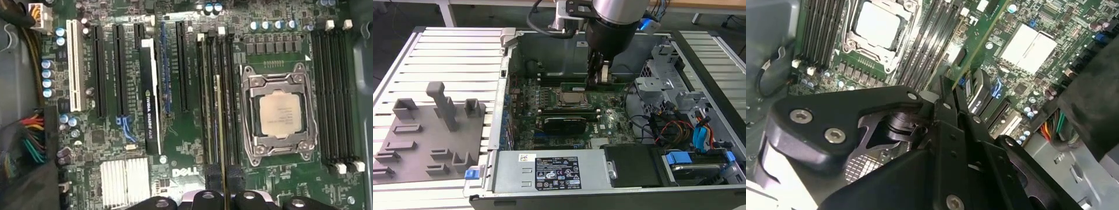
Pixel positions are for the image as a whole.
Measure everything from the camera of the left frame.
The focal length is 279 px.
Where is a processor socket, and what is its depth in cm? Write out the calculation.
Pixel: (278, 114)
Endpoints: (273, 74), (282, 154)
Span in pixels = √((282 - 273)² + (154 - 74)²) = 81 px
Physical span ≈ 8.3 cm
Distance from the camera = focal length · physical span / span in pixels = 279 · 8.3 / 81 = 28.6 cm
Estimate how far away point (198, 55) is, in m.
0.28
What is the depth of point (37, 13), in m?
0.24
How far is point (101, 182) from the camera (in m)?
0.27
